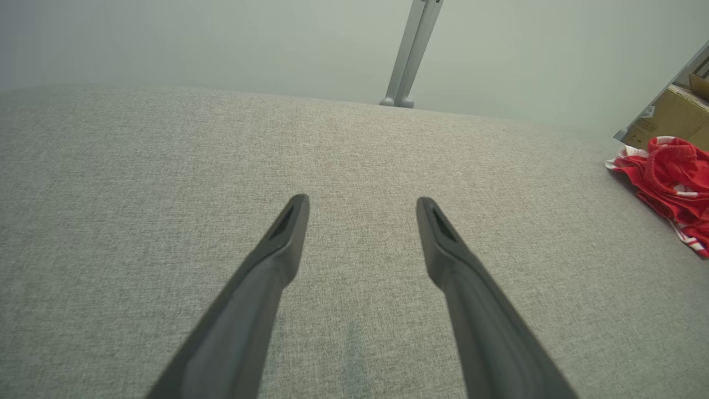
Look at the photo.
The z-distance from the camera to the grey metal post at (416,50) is 594 millimetres.
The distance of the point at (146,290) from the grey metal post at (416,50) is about 634 millimetres.
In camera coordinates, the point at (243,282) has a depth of 70 millimetres.
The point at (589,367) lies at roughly 164 millimetres from the camera.
